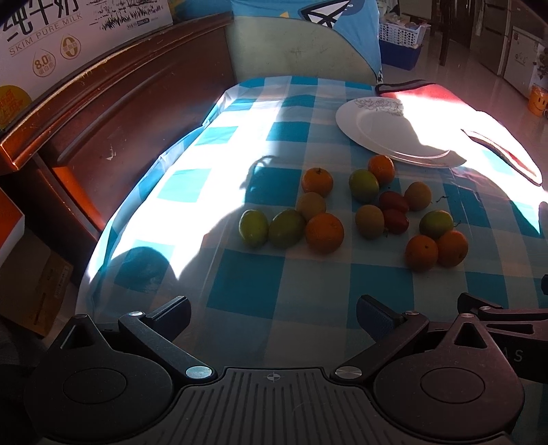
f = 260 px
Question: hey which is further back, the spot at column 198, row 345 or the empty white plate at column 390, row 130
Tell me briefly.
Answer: The empty white plate at column 390, row 130 sits farther back.

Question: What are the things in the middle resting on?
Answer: They are on a table covered with a blue-and-white checked cloth.

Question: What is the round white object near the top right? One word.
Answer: Plate

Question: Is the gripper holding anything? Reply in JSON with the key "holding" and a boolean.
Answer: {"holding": false}

